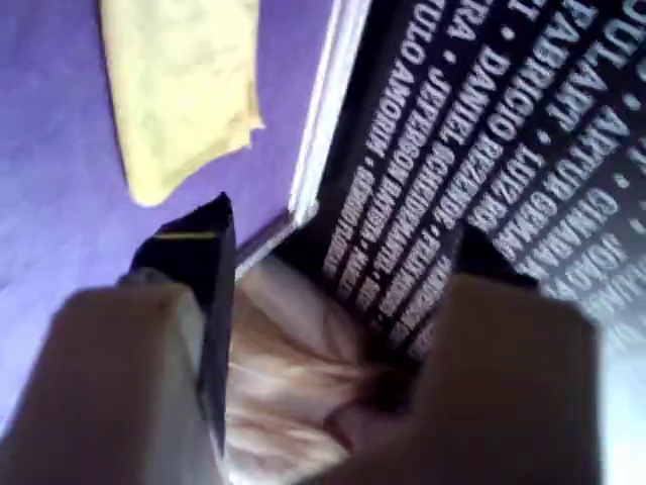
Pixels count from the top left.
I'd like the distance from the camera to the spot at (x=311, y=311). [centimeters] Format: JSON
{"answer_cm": 99.8}
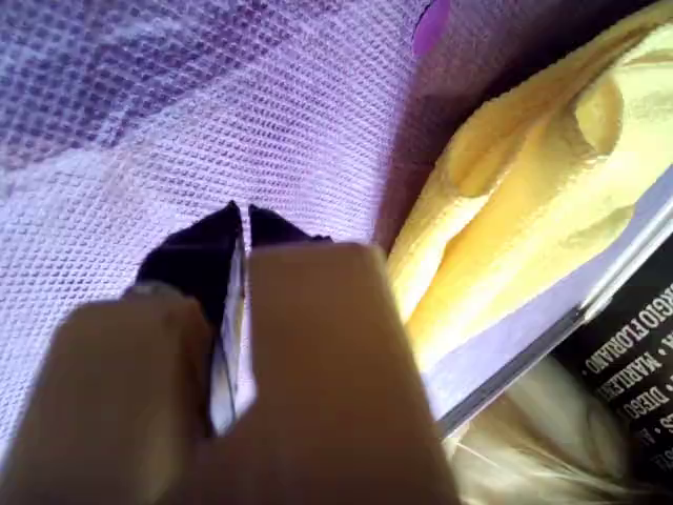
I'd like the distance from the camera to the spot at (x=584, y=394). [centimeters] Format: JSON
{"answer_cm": 92.4}
